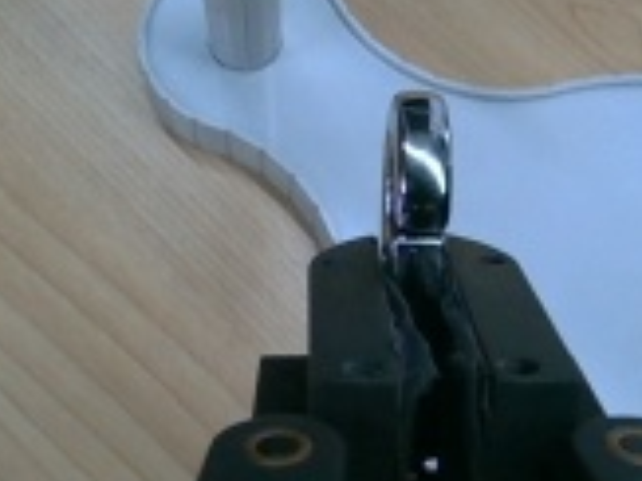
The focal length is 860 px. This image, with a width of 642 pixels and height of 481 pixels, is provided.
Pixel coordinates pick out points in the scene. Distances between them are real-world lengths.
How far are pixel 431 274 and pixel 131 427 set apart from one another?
13.4 centimetres

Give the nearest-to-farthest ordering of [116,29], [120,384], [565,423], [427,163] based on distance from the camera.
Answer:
[565,423]
[427,163]
[120,384]
[116,29]

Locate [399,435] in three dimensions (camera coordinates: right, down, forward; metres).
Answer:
(0.007, 0.018, 0.079)

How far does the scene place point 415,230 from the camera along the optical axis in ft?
0.350

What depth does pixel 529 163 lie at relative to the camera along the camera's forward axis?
229 mm

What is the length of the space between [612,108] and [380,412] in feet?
0.596

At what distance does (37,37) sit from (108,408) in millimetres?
110

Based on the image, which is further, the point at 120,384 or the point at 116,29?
the point at 116,29

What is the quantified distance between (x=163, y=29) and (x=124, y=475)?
11.9cm

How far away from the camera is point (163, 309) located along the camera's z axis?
0.739ft

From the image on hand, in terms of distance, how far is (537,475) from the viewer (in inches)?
3.06

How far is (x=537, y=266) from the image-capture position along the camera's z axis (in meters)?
0.220

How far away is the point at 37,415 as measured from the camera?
0.708 ft

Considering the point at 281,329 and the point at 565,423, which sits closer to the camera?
the point at 565,423

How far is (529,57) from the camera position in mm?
253

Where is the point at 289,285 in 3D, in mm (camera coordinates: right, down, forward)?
(-8, 12, 228)

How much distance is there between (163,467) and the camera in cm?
21.3

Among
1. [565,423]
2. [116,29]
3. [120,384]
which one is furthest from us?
[116,29]

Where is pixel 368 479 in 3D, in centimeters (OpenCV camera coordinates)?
(0.4, 2.2, 7.8)

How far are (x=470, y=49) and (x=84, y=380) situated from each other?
0.470 feet

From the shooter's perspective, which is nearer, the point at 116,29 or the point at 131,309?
the point at 131,309

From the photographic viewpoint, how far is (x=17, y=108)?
0.242 metres

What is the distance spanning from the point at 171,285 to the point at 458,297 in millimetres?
144
